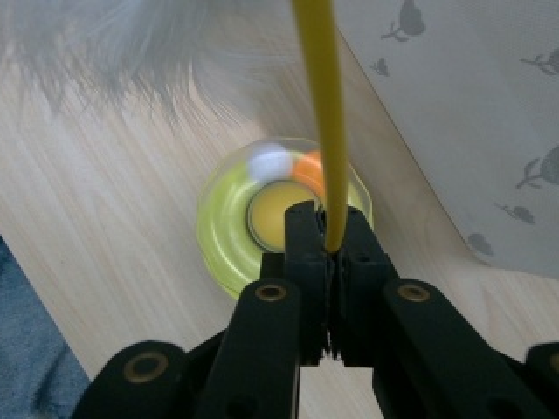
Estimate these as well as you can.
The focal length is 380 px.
What depth does the camera see the round yellow-green plastic toy at 233,227 at (cm)?
Answer: About 17.2 cm.
What depth does the camera see point 28,325 at (cm)?
Answer: About 27.8 cm.
What depth does the camera see point 441,247 at (cm)?
Answer: About 26.3 cm.
